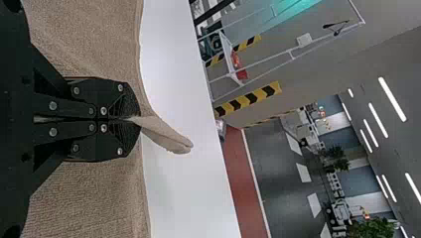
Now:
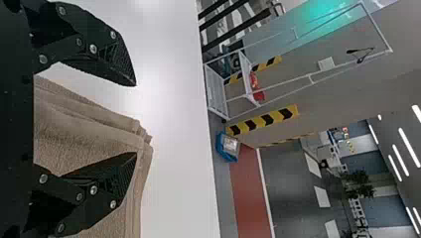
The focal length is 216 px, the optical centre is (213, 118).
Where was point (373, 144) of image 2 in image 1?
[347, 121]
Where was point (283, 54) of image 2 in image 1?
[262, 32]
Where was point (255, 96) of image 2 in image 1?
[238, 75]
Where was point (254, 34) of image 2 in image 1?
[232, 14]
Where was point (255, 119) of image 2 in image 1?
[239, 99]
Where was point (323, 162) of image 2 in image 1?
[302, 140]
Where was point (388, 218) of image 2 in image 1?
[361, 187]
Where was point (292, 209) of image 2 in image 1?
[278, 185]
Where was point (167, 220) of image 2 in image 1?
[184, 164]
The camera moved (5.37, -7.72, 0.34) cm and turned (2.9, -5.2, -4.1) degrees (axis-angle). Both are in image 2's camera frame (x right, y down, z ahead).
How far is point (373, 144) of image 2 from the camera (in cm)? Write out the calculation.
In image 1: (347, 121)
Lens distortion: small
With the camera's turn undone = (347, 121) rotated by (-2.9, 5.2, 4.1) degrees = (375, 143)
Disparity in x = 375 − 373 = 2 px, too small to triangulate
Estimated depth ≈ 1089.0 cm
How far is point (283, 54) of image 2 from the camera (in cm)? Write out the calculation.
In image 1: (262, 32)
Lens distortion: small
With the camera's turn undone = (262, 32) rotated by (-2.9, 5.2, 4.1) degrees = (288, 47)
Disparity in y = 47 − 54 = -7 px, too small to triangulate
Estimated depth ≈ 229.7 cm
